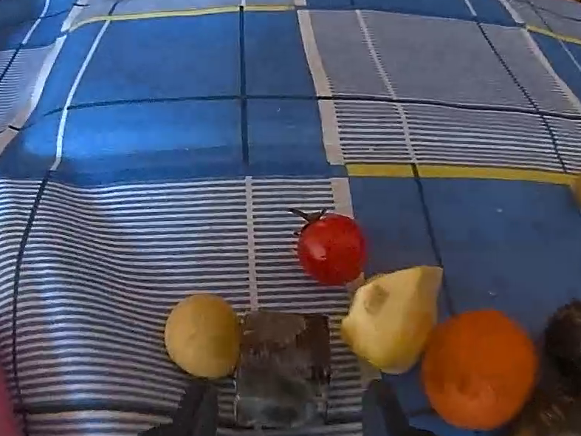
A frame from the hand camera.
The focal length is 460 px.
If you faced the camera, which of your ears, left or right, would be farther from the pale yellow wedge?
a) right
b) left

a) right

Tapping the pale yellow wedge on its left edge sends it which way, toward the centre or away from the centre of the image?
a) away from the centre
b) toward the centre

a) away from the centre

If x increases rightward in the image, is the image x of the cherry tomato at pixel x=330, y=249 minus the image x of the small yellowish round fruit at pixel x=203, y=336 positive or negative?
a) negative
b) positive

b) positive

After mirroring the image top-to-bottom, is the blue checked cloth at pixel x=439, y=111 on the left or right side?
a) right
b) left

a) right

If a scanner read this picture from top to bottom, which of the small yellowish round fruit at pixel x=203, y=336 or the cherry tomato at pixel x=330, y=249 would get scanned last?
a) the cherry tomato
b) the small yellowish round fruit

b) the small yellowish round fruit

